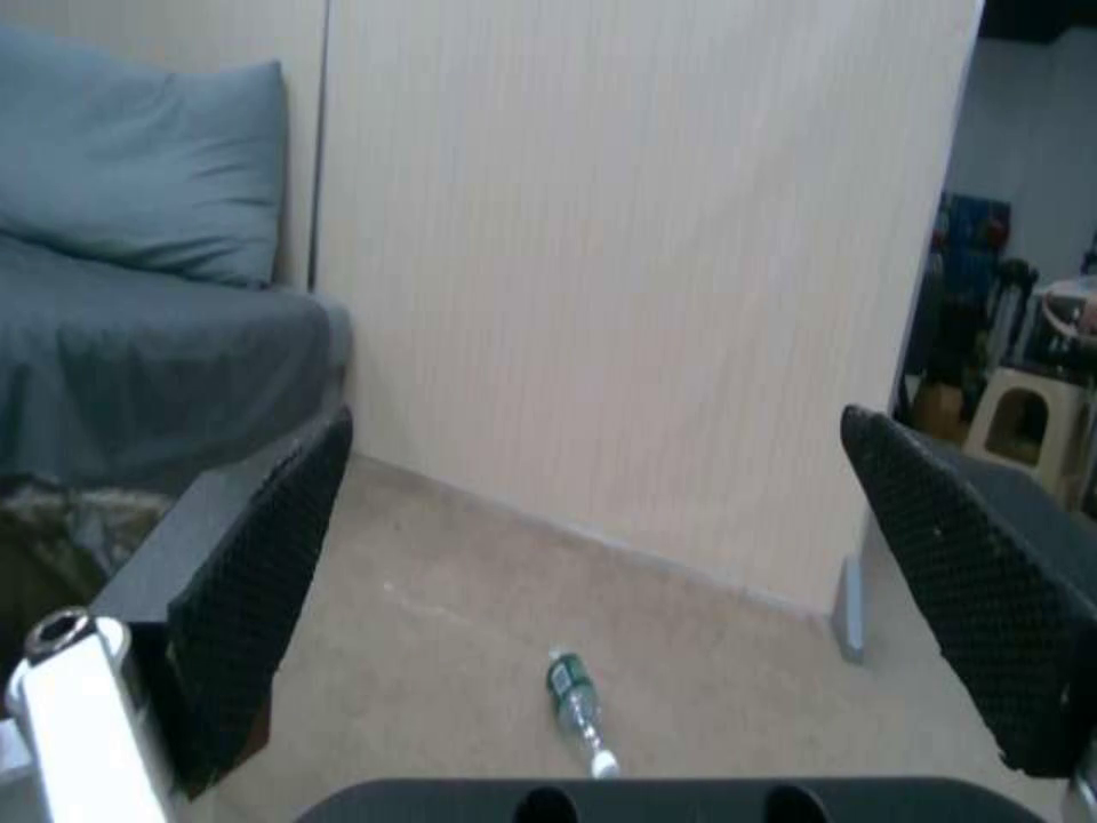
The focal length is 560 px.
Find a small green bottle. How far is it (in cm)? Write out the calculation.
Position in the image: (577, 703)
Endpoints: (558, 722), (602, 708)
Span in pixels = sqrt((602 - 558)**2 + (722 - 708)**2) = 46 px
Actual span ~ 6.1 cm
Distance = focal length * actual span / span in pixels = 560 * 6.1 / 46 = 74.3 cm
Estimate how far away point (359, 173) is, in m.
1.311
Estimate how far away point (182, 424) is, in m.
0.911
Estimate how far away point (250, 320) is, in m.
1.044
